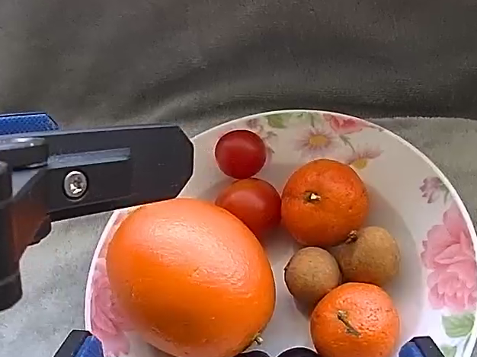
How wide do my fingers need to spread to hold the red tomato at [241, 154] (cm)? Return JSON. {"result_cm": 2.4}
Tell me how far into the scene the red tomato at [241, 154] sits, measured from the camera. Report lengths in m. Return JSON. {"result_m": 0.229}
